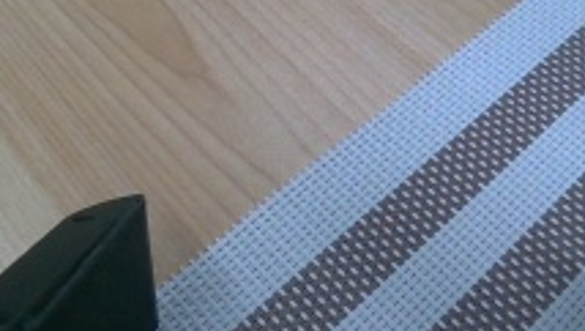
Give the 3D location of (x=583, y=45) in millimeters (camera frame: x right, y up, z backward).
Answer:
(65, 27, -128)

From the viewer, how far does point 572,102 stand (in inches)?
4.72

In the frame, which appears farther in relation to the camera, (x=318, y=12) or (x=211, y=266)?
(x=318, y=12)

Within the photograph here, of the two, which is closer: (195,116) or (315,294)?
(315,294)

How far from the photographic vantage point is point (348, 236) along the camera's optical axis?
108 millimetres

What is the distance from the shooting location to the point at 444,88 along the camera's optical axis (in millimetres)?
124

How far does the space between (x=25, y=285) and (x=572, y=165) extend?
0.317 feet

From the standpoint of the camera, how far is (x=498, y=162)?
0.114 m

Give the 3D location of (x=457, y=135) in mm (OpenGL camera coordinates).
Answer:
(33, 6, -117)

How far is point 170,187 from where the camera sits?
0.116m

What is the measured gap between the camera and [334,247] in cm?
10.7

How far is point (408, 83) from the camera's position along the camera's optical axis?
0.411ft

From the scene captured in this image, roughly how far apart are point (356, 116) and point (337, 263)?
0.033 metres

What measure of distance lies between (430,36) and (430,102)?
0.019m

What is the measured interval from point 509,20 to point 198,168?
0.077m

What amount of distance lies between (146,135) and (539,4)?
0.093m

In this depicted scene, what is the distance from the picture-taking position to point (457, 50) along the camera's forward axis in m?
0.129

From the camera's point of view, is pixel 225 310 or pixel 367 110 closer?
pixel 225 310

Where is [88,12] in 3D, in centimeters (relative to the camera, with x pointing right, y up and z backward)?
(-4.6, 3.5, -14.1)

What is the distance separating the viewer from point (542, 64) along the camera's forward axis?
125mm

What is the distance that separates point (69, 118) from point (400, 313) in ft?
0.253
